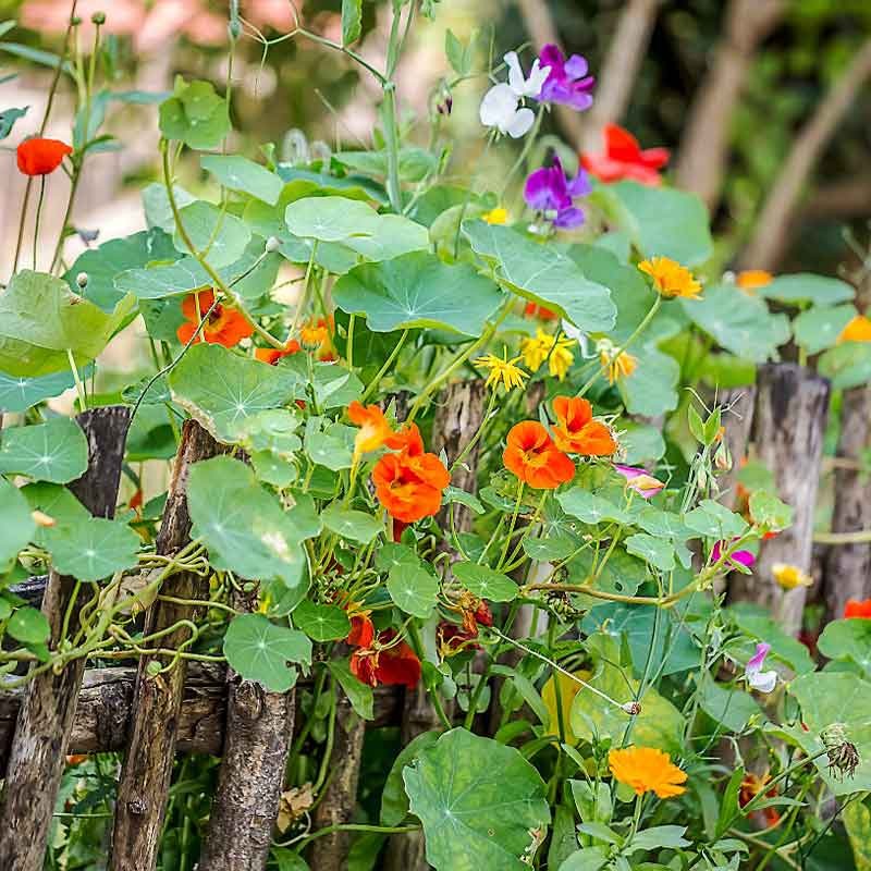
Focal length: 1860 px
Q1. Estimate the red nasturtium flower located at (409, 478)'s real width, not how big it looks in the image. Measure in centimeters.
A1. Roughly 5.0 cm.

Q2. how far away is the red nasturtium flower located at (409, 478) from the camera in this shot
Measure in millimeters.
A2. Roughly 1223 mm.

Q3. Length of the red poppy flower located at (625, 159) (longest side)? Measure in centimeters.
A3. Roughly 8.6 cm.

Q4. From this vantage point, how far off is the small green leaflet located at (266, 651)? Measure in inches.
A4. Roughly 47.7 in.

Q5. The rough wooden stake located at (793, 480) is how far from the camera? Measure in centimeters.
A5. Roughly 168.9 cm.

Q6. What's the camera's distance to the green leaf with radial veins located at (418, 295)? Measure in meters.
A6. Roughly 1.349 m.

